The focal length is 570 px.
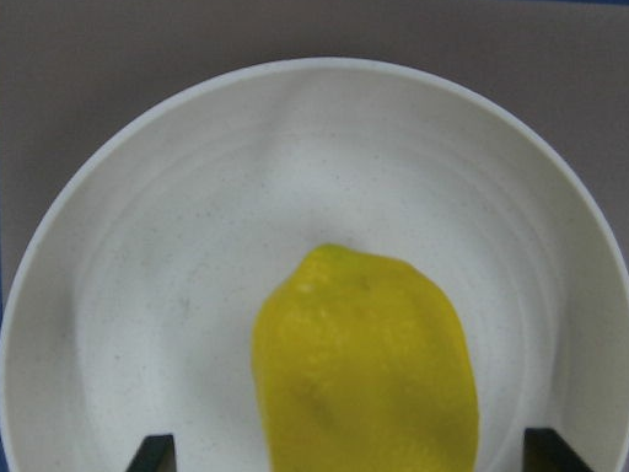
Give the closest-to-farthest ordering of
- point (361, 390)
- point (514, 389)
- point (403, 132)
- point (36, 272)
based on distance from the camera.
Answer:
point (361, 390), point (36, 272), point (403, 132), point (514, 389)

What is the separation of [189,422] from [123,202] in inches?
3.09

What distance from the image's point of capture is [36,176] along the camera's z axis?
187 mm

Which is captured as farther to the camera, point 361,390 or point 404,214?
point 404,214

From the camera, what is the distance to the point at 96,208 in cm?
17.3

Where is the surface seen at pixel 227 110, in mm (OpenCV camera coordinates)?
(-26, -38, 172)

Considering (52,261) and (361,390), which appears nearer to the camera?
(361,390)

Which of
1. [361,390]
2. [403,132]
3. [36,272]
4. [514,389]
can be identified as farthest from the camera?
[514,389]

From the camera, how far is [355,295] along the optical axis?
14.5 cm

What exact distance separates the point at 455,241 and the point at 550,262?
3.3cm

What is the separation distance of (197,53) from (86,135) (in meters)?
0.045

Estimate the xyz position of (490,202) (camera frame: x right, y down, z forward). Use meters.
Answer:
(0.059, -0.011, 0.194)

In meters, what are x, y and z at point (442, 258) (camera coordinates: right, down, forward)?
(0.044, 0.008, 0.199)

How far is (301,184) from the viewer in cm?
19.1

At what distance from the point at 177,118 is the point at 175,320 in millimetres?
68

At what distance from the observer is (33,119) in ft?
0.606

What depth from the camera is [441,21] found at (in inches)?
7.63

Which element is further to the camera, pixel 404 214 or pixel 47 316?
pixel 404 214

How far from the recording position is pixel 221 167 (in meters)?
0.185

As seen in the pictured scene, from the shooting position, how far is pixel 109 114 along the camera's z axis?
18.7 centimetres

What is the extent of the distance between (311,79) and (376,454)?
105 millimetres

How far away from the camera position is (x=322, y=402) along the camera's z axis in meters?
0.138

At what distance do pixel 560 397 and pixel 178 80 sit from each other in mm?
172
